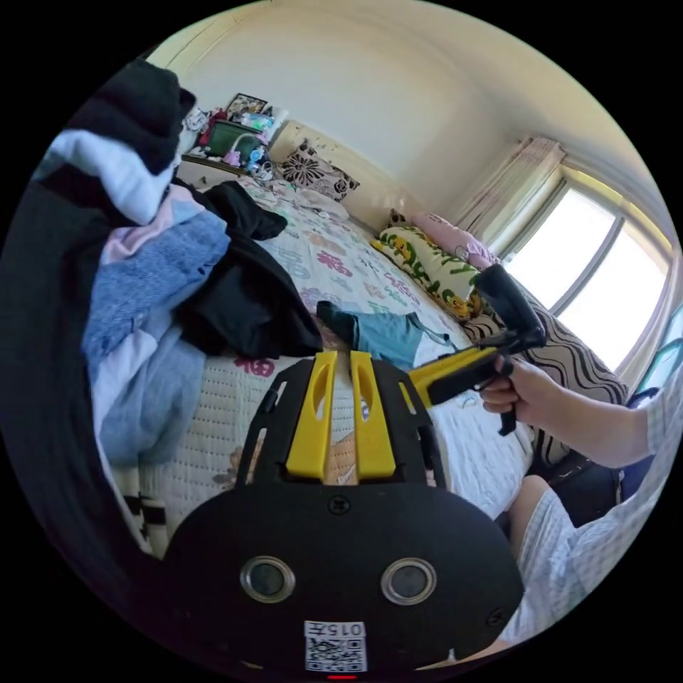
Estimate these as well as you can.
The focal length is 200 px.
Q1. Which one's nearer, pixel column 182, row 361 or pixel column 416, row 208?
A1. Pixel column 182, row 361

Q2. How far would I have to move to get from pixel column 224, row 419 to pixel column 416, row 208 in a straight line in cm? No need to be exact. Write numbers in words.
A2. Two hundred forty-eight centimetres

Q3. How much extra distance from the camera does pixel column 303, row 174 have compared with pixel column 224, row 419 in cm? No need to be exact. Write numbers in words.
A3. One hundred centimetres

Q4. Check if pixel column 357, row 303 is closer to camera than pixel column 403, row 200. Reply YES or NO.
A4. YES

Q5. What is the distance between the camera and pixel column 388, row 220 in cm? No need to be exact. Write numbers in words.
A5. One hundred seventy-nine centimetres

